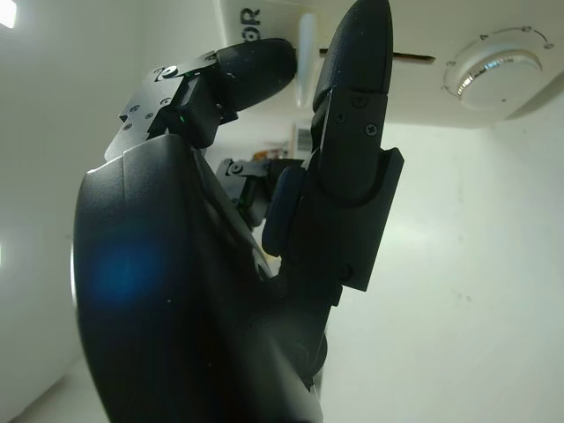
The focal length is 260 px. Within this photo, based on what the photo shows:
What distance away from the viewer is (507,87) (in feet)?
0.40

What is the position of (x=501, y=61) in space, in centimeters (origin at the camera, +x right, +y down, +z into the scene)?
(9.8, -6.1, 11.0)

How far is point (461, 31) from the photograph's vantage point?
0.11 m

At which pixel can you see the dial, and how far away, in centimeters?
[497, 68], 11.2 centimeters

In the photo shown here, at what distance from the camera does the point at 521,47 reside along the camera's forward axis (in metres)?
0.11

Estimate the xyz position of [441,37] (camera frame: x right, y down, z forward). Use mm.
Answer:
(74, -74, 115)

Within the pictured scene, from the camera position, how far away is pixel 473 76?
0.12 metres

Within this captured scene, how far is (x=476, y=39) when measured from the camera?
0.372 feet

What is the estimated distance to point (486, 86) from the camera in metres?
0.12

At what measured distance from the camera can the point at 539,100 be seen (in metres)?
0.15

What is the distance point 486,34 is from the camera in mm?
111

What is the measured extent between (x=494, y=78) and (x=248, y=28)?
0.11 metres

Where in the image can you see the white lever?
(307, 48)
